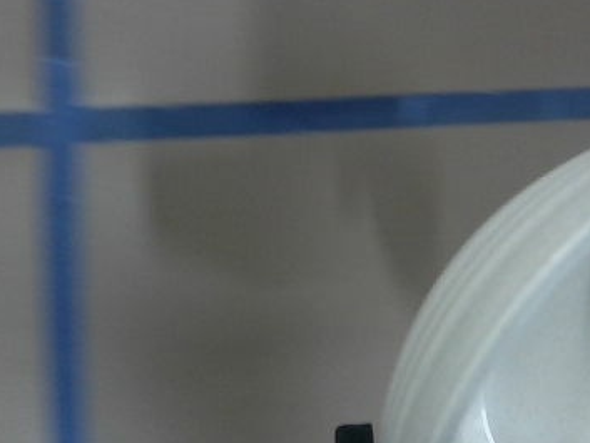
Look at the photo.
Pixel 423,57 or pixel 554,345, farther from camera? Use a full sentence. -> As for pixel 423,57 and pixel 554,345, the farther away is pixel 423,57.
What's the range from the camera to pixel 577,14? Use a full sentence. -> From where the picture was taken, pixel 577,14 is about 23 centimetres away.
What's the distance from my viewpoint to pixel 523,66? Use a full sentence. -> Relative to the camera, pixel 523,66 sits at a depth of 24 centimetres.
